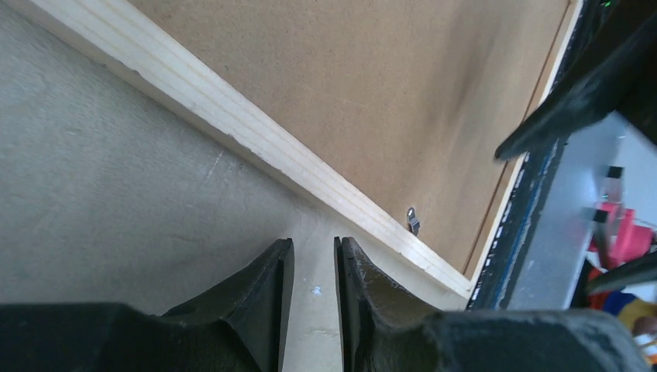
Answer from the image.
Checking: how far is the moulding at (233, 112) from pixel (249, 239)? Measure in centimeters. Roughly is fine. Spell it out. Five centimetres
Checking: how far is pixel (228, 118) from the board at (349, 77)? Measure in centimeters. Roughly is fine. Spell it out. Seven centimetres
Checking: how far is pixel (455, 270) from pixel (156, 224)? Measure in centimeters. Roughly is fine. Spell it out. Twenty-two centimetres
